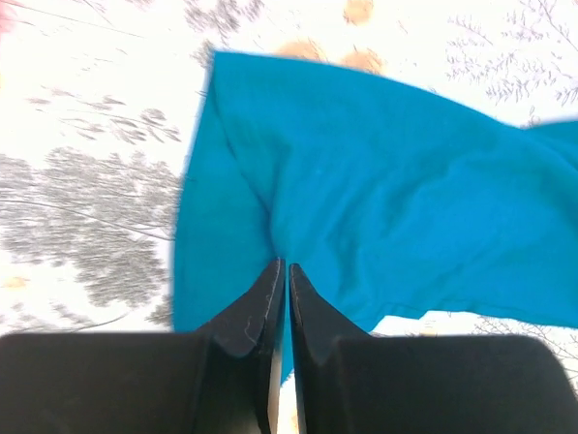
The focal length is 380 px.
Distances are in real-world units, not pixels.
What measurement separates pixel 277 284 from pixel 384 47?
193 mm

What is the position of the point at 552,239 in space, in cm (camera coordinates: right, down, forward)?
(16.5, 1.4, 23.6)

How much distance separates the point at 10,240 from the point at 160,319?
110 millimetres

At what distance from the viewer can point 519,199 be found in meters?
0.23

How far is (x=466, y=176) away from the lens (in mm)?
231

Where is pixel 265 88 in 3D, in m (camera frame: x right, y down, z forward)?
(-0.014, -0.079, 0.237)

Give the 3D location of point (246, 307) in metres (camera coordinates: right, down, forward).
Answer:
(-0.011, 0.023, 0.095)

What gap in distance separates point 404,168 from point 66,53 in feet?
0.73

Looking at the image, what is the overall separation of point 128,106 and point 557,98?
280mm

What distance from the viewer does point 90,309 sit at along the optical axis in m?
0.25

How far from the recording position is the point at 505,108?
25.1cm

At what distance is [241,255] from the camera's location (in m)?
0.24

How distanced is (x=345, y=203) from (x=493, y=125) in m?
0.10

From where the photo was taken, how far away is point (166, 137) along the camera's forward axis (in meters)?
0.24

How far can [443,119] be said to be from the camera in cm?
23.3

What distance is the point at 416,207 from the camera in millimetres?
231

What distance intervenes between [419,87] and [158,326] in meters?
0.23

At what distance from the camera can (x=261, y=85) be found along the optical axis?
237 mm
